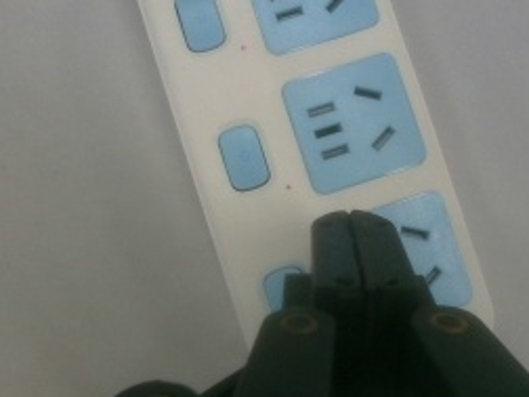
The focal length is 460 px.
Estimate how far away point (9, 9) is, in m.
0.157
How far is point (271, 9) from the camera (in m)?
0.131
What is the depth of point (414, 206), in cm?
13.0
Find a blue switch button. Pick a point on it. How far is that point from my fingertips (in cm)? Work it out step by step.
Where the fingertips would meet: pixel (343, 244), depth ~ 11.2 cm
Blue switch button: pixel (196, 3), depth ~ 13.0 cm
Forward = object depth - fingertip depth = 13.0 - 11.2 = 1.8 cm
Right of the fingertips ~ -4.1 cm
Down from the fingertips ~ -6.8 cm
Straight-line distance = sqrt(forward**2 + right**2 + down**2) = sqrt(1.8**2 + (-4.1)**2 + (-6.8)**2) = 8.1 cm
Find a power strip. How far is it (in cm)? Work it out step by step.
Location: (307, 131)
Edges: (196, 182), (424, 109)
Apparent size = sqrt((424 - 196)**2 + (182 - 109)**2) = 239 px
Physical size ~ 6.9 cm
Depth = focal length * physical size / apparent size = 460 * 6.9 / 239 = 13.3 cm
